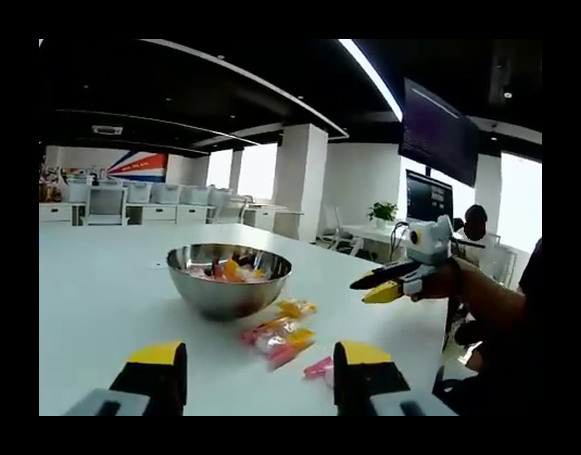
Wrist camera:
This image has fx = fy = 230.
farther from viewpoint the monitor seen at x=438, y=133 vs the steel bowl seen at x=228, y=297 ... the monitor
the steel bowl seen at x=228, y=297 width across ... 15.5 centimeters
